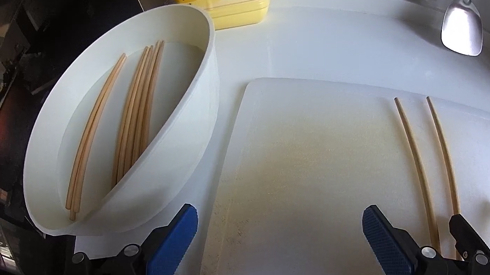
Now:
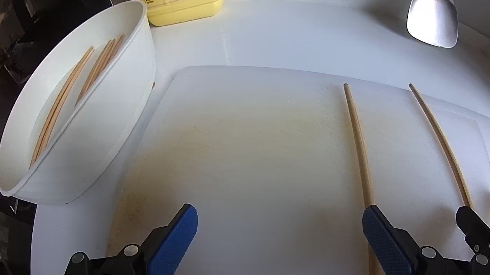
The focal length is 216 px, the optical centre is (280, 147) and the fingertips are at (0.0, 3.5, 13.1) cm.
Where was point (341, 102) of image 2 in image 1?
[395, 115]
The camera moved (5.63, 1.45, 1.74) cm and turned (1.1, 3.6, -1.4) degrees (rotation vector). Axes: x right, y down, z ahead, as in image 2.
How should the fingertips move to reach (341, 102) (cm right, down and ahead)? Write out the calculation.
In image 1: (395, 115)
Lens distortion: too large to triangulate
Depth by eye ≈ 17.2 cm
Right of the camera ≈ 5.1 cm
Down from the camera ≈ -3.7 cm
Offset = (right, down, depth) - fingertips = (5.1, -3.7, 17.2) - (0.0, 3.5, 13.1) = (5.1, -7.2, 4.1) cm
Would closing now pinch that exact spot? no
